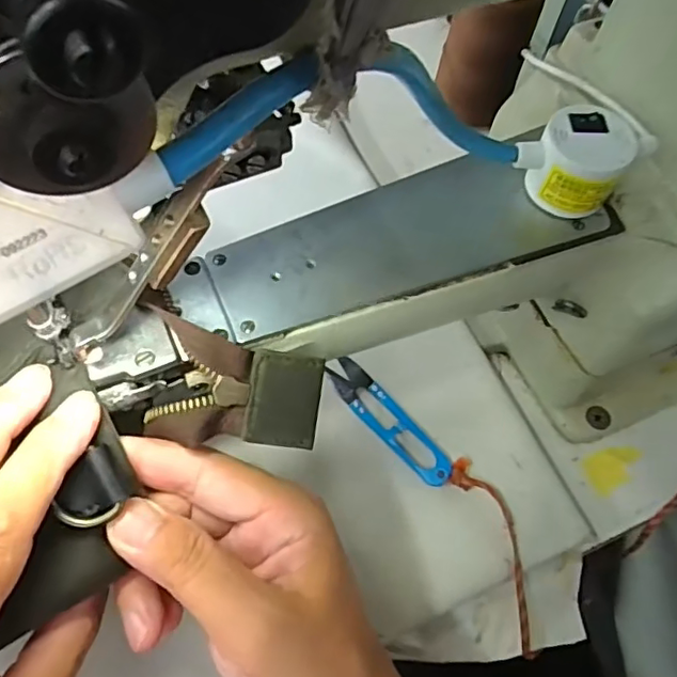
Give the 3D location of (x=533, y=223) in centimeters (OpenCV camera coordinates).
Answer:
(8.4, -4.9, 26.7)

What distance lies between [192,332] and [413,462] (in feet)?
0.57

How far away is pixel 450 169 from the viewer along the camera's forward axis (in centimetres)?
27.8

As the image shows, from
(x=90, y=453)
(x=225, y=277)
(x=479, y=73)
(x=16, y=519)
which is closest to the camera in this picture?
(x=16, y=519)

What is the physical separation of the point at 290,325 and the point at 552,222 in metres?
0.12

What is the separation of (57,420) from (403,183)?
17.0cm

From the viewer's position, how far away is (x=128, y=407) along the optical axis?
0.23 m

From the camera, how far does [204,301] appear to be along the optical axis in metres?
0.24

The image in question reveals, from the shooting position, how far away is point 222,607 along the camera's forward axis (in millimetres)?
207

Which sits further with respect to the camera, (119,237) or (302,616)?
(302,616)

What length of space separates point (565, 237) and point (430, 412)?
0.14 meters

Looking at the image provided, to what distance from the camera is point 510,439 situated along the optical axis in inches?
14.01

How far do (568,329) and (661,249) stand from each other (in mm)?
78

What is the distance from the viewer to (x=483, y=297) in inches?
10.34

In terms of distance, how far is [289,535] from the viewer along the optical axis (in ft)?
0.76

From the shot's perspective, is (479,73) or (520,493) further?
(479,73)

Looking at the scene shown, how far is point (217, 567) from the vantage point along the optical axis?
212mm

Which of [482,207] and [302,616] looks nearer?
[302,616]

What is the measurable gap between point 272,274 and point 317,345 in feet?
0.11

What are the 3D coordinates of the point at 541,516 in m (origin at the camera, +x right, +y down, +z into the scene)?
(0.112, 0.098, 0.342)

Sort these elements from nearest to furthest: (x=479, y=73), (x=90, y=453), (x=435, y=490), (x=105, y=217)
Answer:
1. (x=105, y=217)
2. (x=90, y=453)
3. (x=435, y=490)
4. (x=479, y=73)

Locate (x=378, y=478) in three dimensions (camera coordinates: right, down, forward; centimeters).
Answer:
(2.2, 7.8, 34.6)

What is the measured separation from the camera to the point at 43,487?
193mm
